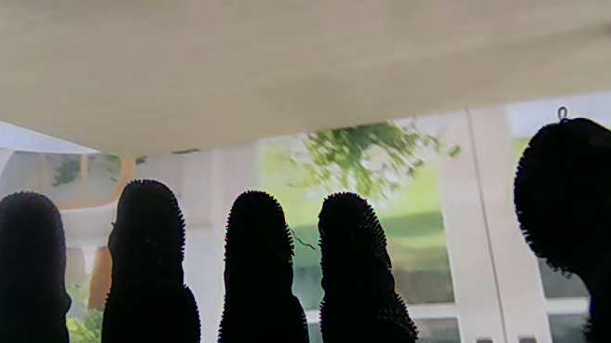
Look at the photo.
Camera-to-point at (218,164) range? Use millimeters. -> approximately 643 mm
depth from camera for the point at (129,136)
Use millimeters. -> approximately 573 mm
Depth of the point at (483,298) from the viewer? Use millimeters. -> approximately 564 mm
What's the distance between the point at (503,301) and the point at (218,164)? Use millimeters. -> approximately 366 mm
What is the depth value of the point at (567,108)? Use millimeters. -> approximately 580 mm
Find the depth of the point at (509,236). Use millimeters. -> approximately 569 mm
